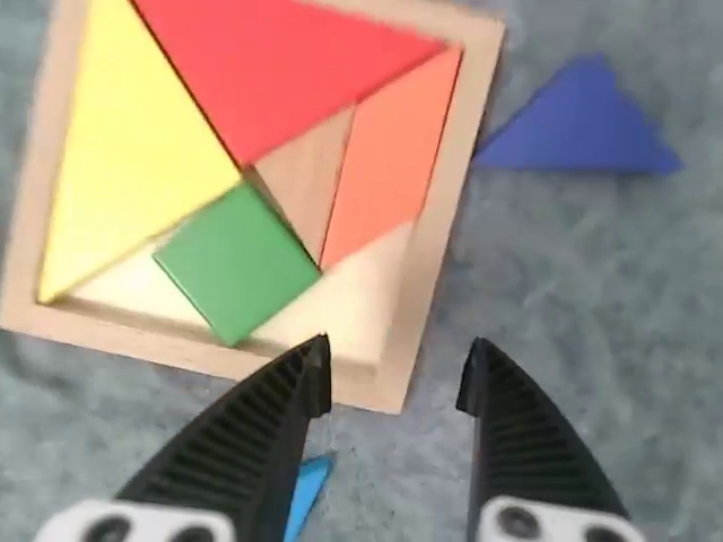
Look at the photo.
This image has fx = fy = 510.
Please check if the green square's width goes beyond 9 centimetres. Yes or no? No.
What's the straight distance from the square wooden tray at (450, 157) over to the dark blue triangle at (576, 125)? 3.7 centimetres.
From the camera, how far is the yellow triangle at (125, 168)? 14.7 centimetres.
